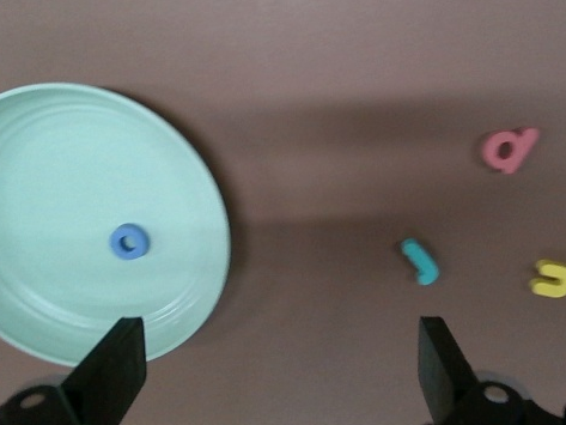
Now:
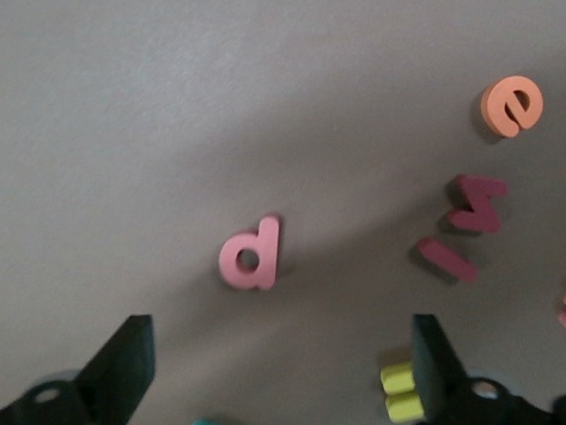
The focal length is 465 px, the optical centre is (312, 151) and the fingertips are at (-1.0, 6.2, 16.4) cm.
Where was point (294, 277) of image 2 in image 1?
[522, 173]
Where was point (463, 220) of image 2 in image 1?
out of view
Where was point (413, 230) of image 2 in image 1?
out of view
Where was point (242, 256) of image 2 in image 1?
[503, 146]
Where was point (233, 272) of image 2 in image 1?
[492, 154]
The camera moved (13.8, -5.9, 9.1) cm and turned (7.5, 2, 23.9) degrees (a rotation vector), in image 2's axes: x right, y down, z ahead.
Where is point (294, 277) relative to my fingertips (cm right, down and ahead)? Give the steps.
In image 1: (522, 173)
Lens distortion: small
Corrected for the turn = (522, 173) rotated by (-7.5, -2, -23.9) degrees = (507, 149)
Parallax in x = 507 - 294 = 213 px
Pixels from centre = 507 - 312 = 195 px
Depth = (focal length * move right - pixels from centre * move ahead) / parallax = (465 * 13.8 - 195 * 9.1) / 213 = (6417 - 1774.5) / 213 = 4642.5 / 213 = 21.8 cm
Right of the camera = (x - centre x) * depth / focal length = (294 - 312) * 21.8 / 465 = -0.8 cm
Down from the camera = (y - centre y) * depth / focal length = (277 - 151) * 21.8 / 465 = 5.9 cm
From the fingertips = (right, down, depth) - fingertips = (-0.8, 5.9, 21.8) - (-1.0, 6.2, 16.4) = (0.2, -0.3, 5.4) cm
Between the fingers? no
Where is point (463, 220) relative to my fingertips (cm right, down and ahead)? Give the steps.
In image 1: out of view, so can't triangulate
Depth by eye ~ 21.1 cm
Right of the camera = (x - centre x) * depth / focal length = (463 - 312) * 21.1 / 465 = 6.9 cm
Down from the camera = (y - centre y) * depth / focal length = (220 - 151) * 21.1 / 465 = 3.1 cm
From the fingertips = (right, down, depth) - fingertips = (6.9, 3.1, 21.1) - (-1.0, 6.2, 16.4) = (7.9, -3.1, 4.7) cm
Between the fingers? no
